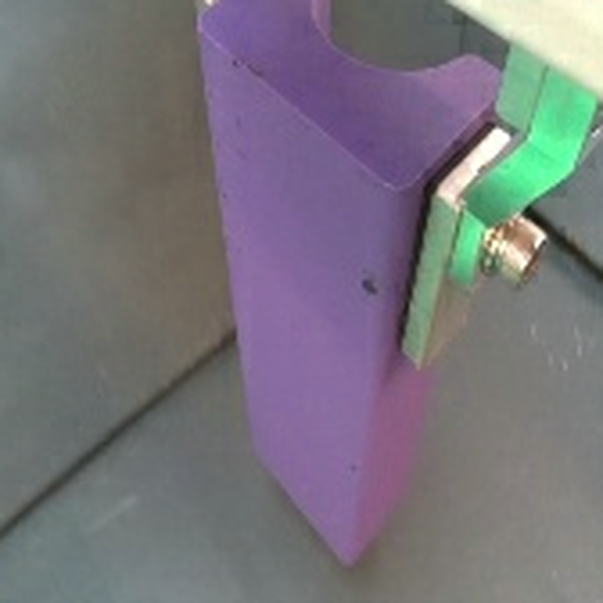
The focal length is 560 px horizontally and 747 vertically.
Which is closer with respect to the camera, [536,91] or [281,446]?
[536,91]

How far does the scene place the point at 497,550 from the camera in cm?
26.3

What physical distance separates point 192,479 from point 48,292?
0.326 ft

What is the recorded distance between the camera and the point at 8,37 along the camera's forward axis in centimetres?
26.5

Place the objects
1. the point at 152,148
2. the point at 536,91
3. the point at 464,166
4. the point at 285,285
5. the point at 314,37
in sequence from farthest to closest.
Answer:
the point at 152,148
the point at 285,285
the point at 314,37
the point at 464,166
the point at 536,91

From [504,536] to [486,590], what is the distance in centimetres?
2.3

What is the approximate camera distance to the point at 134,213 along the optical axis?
293 mm

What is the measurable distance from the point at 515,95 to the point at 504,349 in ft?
0.777

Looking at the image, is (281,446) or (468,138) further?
(281,446)

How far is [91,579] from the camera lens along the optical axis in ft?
0.858

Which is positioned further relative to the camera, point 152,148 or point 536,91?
point 152,148

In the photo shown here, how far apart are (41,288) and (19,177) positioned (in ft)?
0.133

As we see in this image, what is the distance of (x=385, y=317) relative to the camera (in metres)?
0.143

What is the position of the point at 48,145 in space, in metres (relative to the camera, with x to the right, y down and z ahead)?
(-0.122, -0.057, 0.274)

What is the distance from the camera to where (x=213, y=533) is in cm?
27.1

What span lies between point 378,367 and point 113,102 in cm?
19.7

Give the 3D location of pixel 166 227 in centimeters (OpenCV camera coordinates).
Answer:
(-7.2, -2.9, 30.1)

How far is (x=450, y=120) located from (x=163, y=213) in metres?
0.207

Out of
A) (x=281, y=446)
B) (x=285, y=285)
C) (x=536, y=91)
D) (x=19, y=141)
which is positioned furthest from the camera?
(x=19, y=141)

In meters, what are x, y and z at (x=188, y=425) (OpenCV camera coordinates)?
(-0.061, 0.050, 0.301)

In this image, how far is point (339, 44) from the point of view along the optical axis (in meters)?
0.345

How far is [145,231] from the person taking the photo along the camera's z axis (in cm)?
29.6

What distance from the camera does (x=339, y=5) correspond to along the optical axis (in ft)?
1.129
